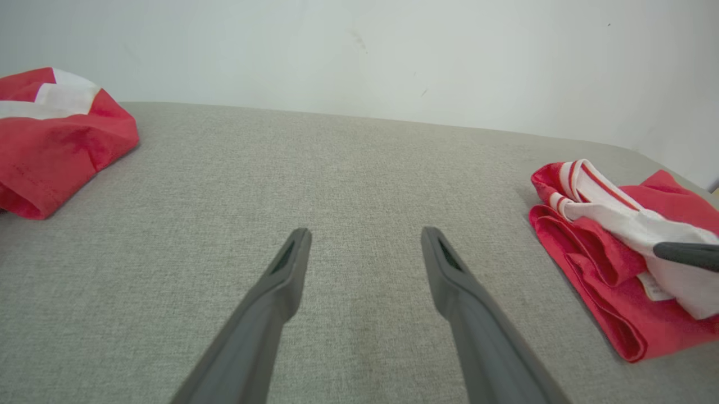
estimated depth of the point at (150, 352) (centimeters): 13.3
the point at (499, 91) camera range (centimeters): 65.9
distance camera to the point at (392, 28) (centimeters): 55.6
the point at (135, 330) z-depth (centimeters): 13.9
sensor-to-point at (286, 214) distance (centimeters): 21.5
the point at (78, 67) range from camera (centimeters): 52.1
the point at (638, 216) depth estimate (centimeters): 19.8
